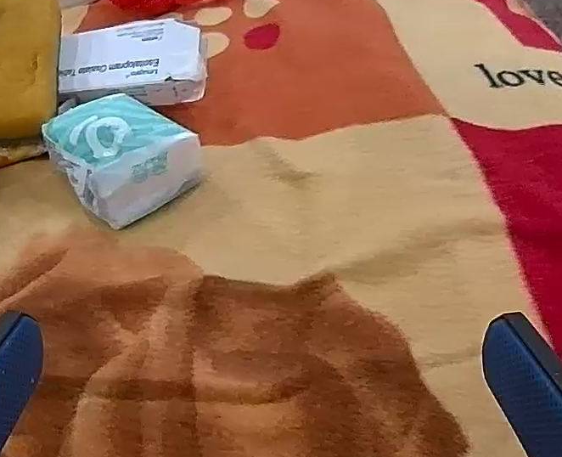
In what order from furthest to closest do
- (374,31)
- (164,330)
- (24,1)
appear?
1. (374,31)
2. (24,1)
3. (164,330)

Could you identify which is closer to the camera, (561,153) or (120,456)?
(120,456)

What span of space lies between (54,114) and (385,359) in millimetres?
201

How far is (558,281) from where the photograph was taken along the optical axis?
0.168 meters

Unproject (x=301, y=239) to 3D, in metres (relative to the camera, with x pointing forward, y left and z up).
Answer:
(0.203, -0.008, -0.004)

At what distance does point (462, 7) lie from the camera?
0.340 m

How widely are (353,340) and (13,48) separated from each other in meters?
0.229

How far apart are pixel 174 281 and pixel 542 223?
0.145 meters

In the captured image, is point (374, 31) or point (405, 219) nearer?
point (405, 219)

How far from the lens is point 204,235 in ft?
0.706

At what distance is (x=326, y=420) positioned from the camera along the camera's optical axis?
0.150 meters

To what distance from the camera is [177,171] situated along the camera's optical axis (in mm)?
227

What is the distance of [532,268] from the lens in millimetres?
173

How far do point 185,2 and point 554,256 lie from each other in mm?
352

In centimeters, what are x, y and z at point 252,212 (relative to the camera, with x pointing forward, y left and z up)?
(21.9, 1.2, 0.6)

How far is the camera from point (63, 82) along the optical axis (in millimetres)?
272

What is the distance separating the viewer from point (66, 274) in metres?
0.208
